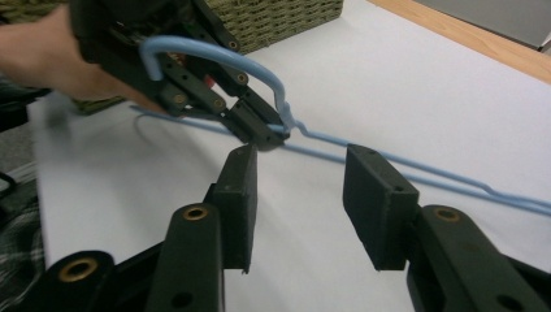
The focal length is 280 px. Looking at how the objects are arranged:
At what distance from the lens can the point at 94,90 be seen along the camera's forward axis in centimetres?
20.5

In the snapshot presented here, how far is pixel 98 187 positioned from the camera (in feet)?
0.836

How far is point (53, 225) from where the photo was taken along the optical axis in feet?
0.767

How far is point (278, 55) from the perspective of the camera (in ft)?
1.206

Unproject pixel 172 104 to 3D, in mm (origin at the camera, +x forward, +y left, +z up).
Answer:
(164, 60, 30)

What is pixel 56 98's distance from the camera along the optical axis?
334 millimetres

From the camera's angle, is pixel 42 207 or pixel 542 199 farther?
pixel 42 207

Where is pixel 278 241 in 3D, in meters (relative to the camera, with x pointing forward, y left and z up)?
(0.216, -0.003, -0.065)

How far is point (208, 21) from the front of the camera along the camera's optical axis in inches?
7.17

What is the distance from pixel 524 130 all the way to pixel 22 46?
42.9cm

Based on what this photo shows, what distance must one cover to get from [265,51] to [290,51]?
0.033 metres

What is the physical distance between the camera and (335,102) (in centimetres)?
30.9

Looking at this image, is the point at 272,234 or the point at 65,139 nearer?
the point at 272,234

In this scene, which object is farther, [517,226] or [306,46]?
[306,46]

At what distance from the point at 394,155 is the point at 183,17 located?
0.673 feet

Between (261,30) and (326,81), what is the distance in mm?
111

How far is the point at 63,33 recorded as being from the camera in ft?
0.622
